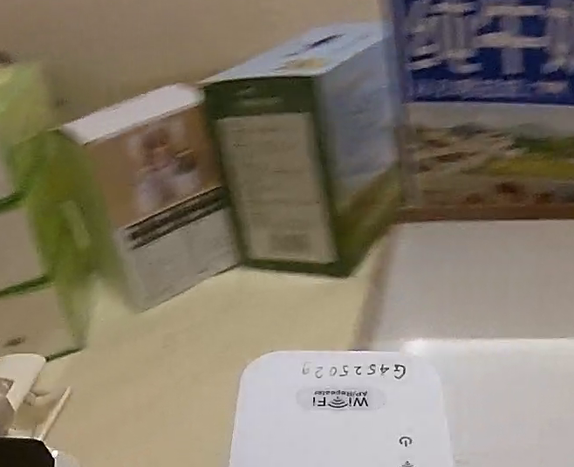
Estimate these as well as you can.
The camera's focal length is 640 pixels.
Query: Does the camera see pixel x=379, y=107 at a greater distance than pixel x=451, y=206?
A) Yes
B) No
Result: A
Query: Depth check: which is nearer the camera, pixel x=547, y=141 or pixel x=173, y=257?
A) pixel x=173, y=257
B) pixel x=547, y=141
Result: B
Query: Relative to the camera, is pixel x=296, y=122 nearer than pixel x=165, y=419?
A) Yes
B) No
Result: B
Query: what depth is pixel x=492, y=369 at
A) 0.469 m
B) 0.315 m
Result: A
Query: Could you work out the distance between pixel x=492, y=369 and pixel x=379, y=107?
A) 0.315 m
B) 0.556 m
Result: A
